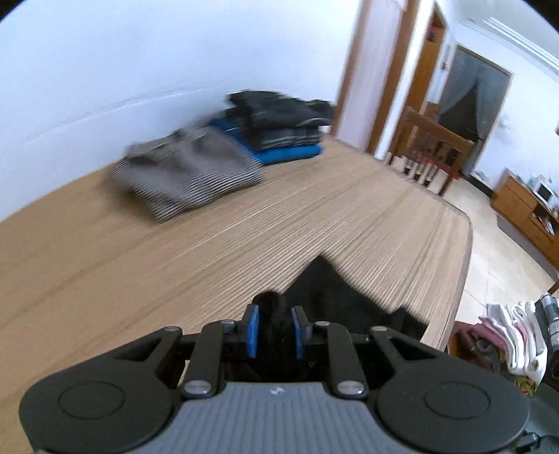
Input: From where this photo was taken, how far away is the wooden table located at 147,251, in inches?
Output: 15.7 inches, roughly.
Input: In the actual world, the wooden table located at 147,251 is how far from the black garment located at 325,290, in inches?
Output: About 11.7 inches.
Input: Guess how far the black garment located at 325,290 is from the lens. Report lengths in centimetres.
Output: The black garment located at 325,290 sits about 38.0 centimetres away.
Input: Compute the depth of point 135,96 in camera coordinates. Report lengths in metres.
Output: Roughly 0.488 metres.
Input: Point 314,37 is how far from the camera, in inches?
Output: Around 31.5 inches.
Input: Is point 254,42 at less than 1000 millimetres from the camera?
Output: Yep.
